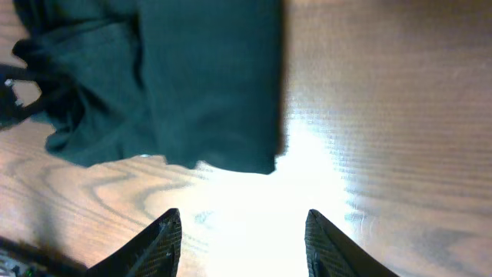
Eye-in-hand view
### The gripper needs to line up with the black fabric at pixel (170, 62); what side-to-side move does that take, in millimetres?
75 millimetres to the left

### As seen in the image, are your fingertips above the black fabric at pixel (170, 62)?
no

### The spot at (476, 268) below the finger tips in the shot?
yes

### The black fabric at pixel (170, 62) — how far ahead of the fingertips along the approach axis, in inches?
7.4 inches

